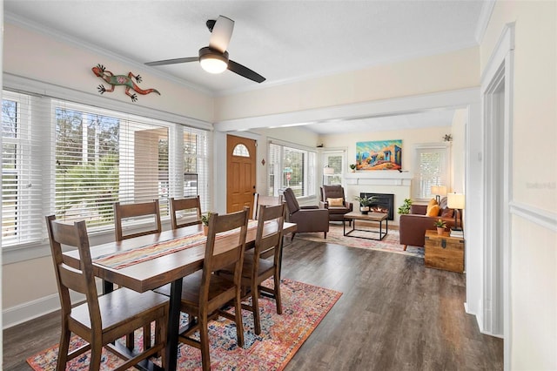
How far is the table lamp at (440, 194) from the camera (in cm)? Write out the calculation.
Edges: (438, 185), (438, 203)
Real size ~ 34.9 cm
Apparent size = 203 - 185 = 18 px
Focal length ~ 290 px
Depth = focal length * real size / apparent size = 290 * 34.9 / 18 = 562.3 cm
